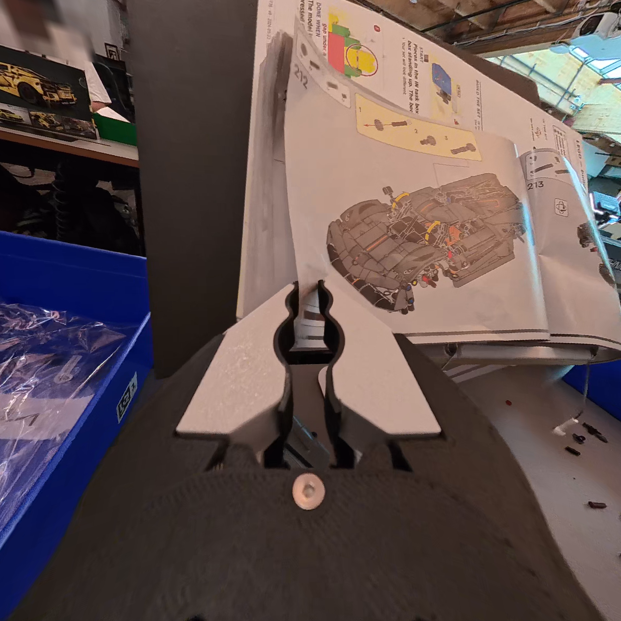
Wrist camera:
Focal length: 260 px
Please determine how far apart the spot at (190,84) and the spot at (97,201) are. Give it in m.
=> approx. 1.71 m
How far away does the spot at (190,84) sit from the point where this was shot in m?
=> approx. 0.18 m
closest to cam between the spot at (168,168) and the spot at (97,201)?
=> the spot at (168,168)
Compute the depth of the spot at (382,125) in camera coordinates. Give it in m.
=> approx. 0.20 m
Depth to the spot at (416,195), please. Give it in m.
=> approx. 0.20 m
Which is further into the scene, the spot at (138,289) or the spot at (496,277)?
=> the spot at (138,289)
